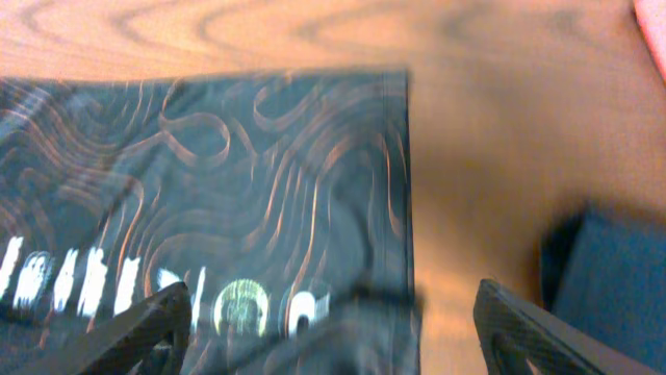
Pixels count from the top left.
How far is the white logo at x=66, y=275 displaced sideways from the gripper fingers?
Answer:
Best guess: 21.7 cm to the left.
How far does the hand need to go straight ahead to be even with the white logo at x=66, y=275?
Answer:
It's 14.6 cm.
